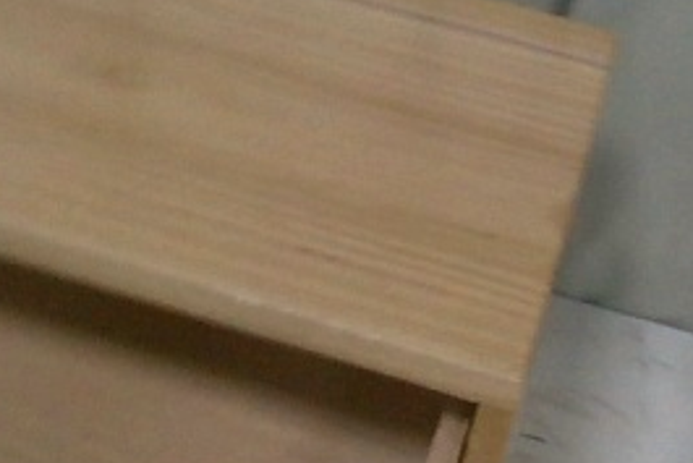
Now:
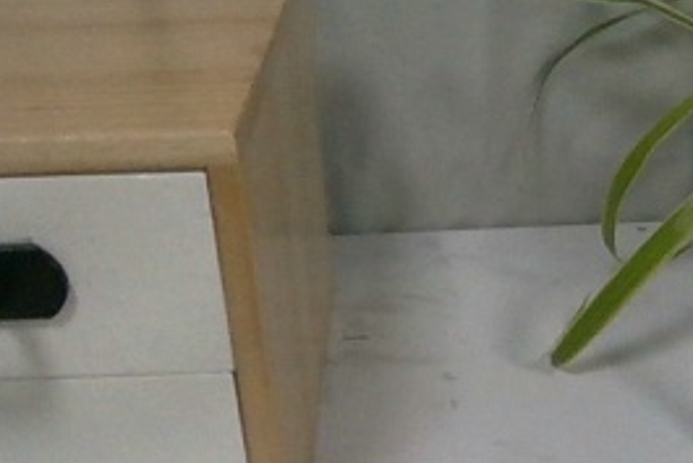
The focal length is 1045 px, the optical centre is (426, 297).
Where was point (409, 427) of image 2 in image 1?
out of view
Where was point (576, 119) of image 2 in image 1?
out of view
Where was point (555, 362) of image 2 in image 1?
out of view
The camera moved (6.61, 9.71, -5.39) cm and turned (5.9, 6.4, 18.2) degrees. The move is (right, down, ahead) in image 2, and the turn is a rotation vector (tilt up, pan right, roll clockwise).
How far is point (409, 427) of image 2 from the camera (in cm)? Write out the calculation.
Same point in image 1: out of view, so can't triangulate
Depth ≈ 53.4 cm
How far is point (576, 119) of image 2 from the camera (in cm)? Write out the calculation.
Same point in image 1: out of view, so can't triangulate
Depth ≈ 66.4 cm
